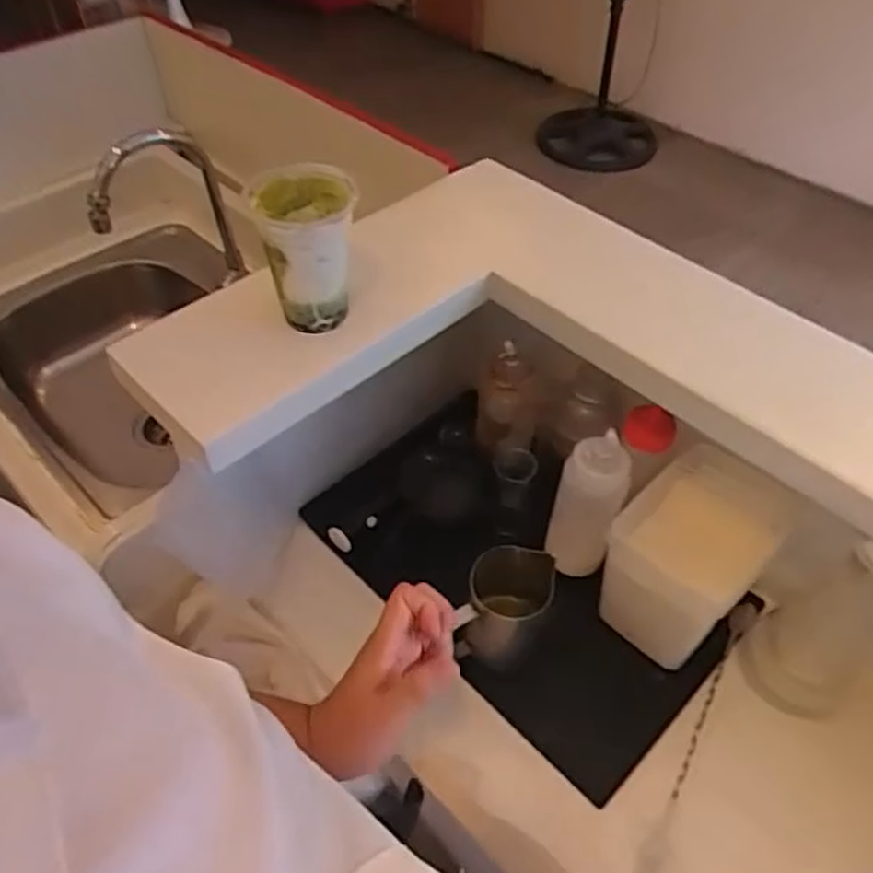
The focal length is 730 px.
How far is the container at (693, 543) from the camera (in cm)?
71.8
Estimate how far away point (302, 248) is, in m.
0.575
